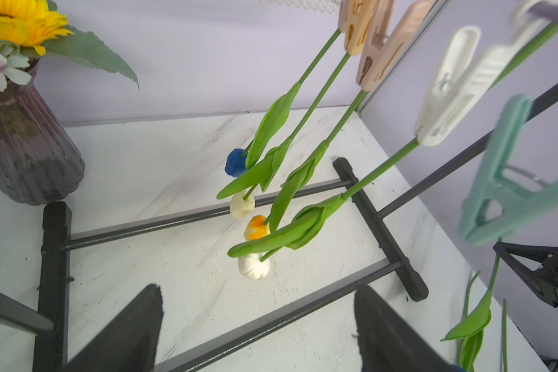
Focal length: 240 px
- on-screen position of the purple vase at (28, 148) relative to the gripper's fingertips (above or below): above
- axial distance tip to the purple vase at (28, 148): 21.4 cm
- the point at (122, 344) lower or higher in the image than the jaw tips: lower
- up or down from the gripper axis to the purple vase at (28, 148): down
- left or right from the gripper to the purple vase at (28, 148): left
